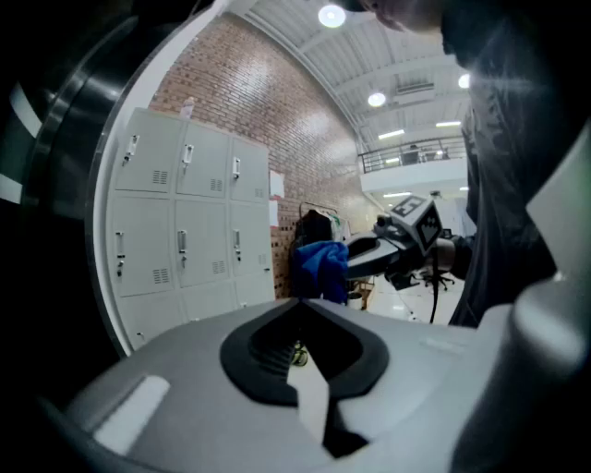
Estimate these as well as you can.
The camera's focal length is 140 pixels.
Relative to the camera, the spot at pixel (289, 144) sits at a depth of 1.44 meters.
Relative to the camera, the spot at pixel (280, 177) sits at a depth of 1.33 meters.
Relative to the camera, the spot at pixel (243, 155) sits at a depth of 0.80 meters.
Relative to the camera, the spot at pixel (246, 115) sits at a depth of 1.07 meters.
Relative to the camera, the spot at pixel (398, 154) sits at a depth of 2.69 meters.
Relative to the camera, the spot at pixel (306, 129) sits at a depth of 1.66 meters.
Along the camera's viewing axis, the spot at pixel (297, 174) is 1.52 meters out.
